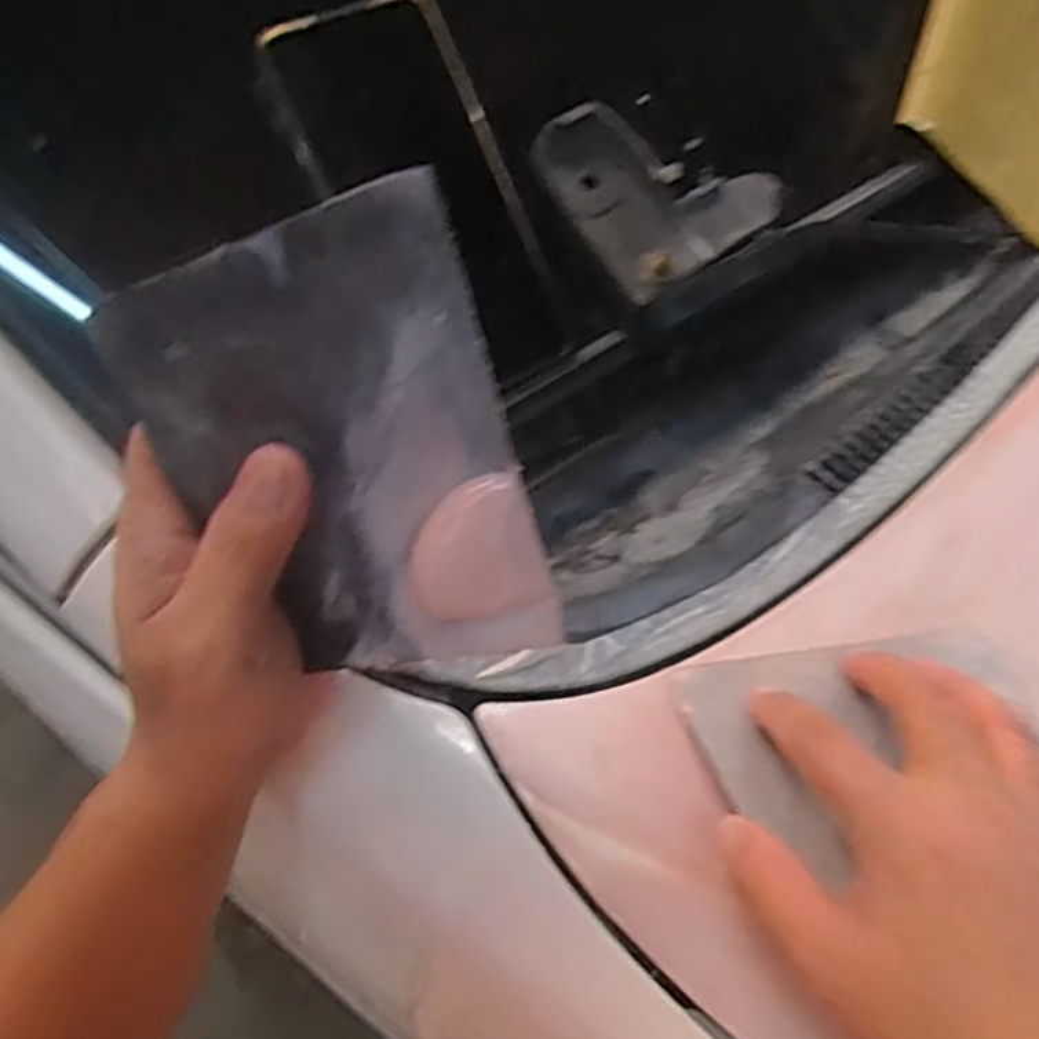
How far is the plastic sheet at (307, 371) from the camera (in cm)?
22.6
